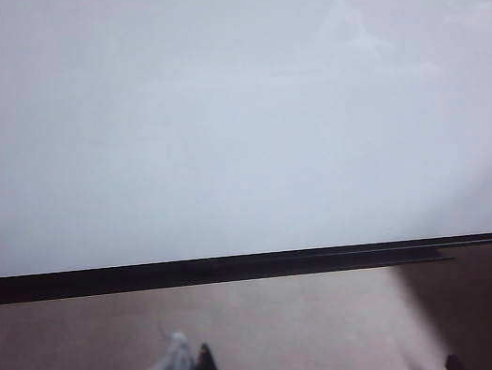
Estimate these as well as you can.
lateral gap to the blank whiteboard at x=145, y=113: Left 7 centimeters
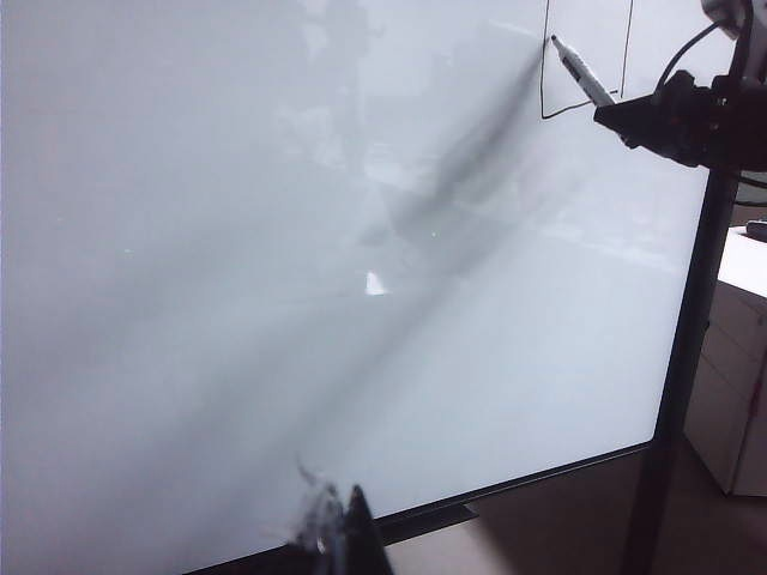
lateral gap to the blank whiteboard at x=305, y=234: Left 7 centimeters
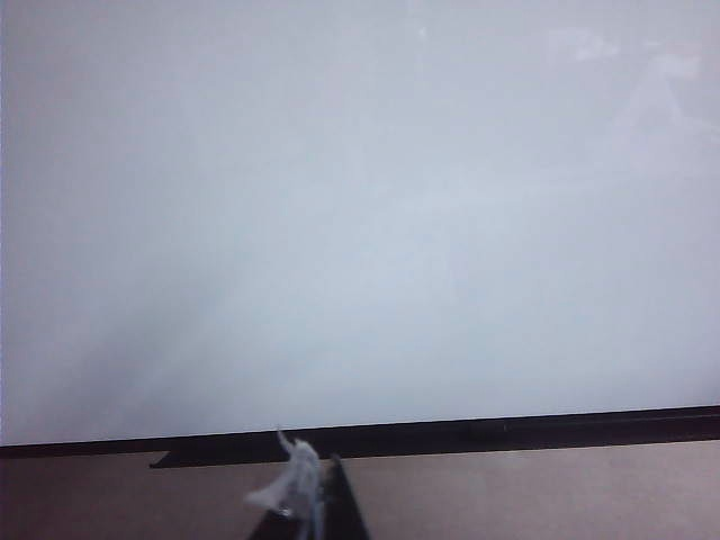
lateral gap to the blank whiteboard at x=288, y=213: Left 6 centimeters
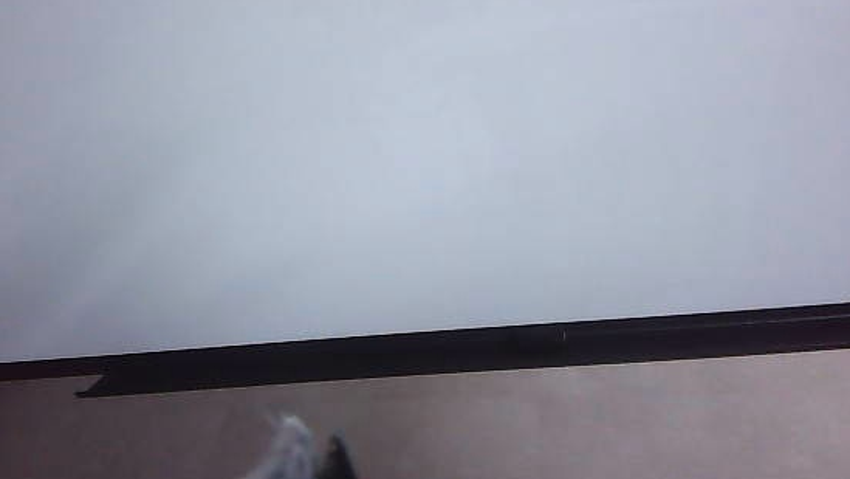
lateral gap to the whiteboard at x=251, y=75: Left 7 centimeters
